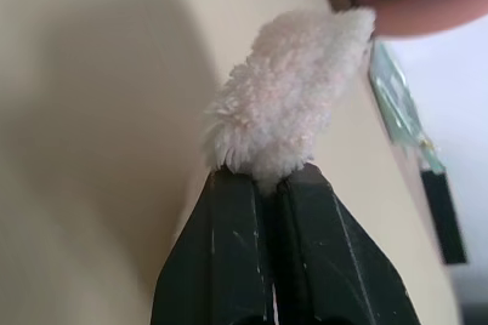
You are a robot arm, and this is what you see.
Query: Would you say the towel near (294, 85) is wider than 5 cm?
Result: nope
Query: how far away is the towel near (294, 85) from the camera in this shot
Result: About 87 mm.
